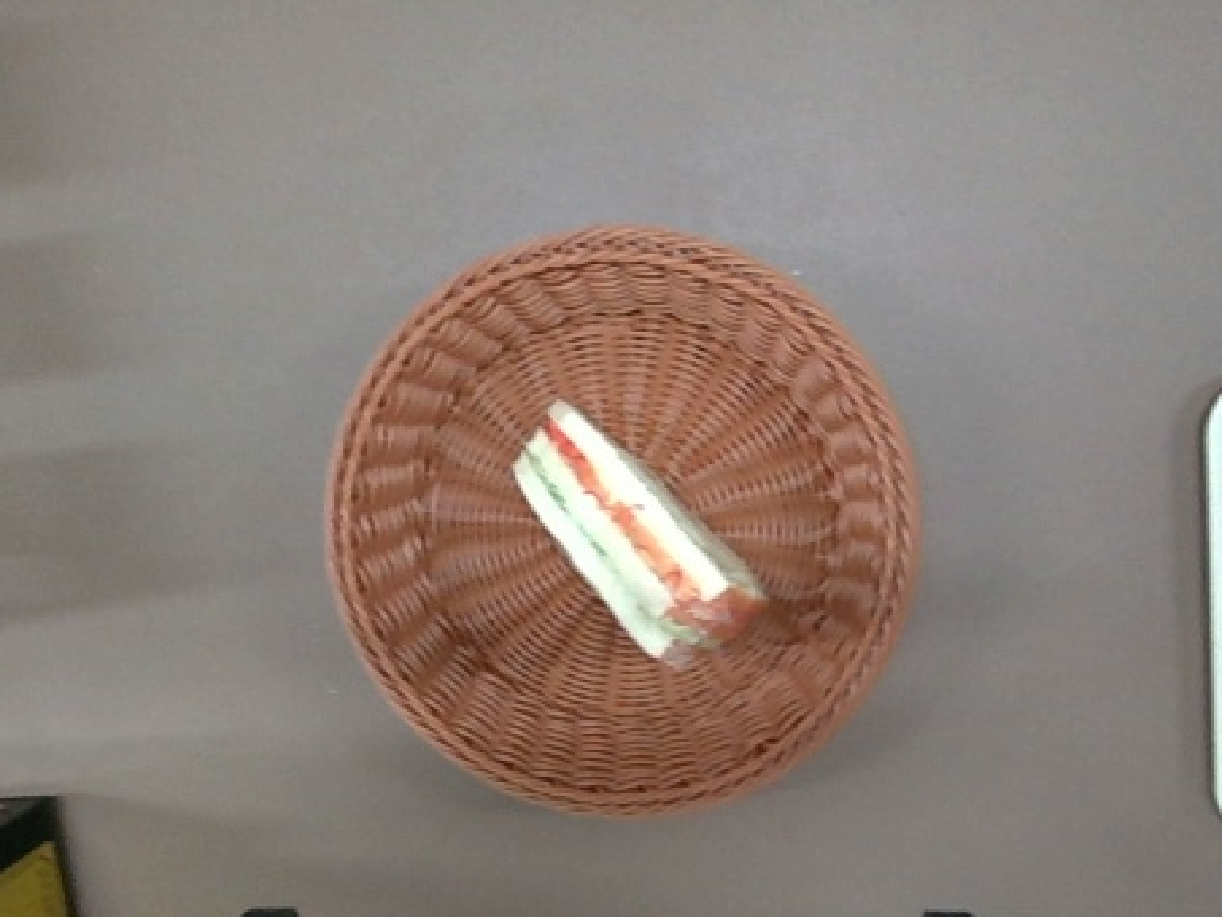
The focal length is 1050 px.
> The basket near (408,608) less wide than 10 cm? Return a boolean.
false
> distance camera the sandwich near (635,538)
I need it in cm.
47.4 cm
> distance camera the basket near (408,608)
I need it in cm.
55.4 cm
